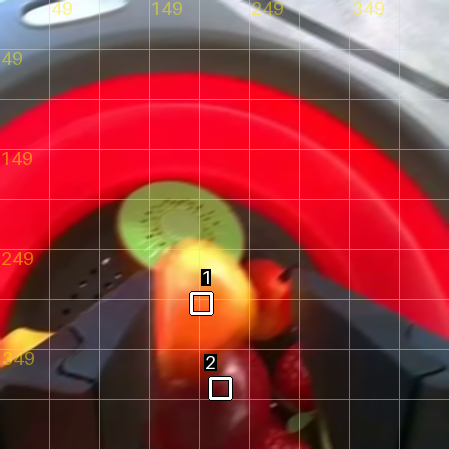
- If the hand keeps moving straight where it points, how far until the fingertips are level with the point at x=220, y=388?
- 12 millimetres
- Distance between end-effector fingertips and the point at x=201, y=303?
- 15 millimetres
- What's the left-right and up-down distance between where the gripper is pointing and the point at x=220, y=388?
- left 1 millimetre / down 43 millimetres
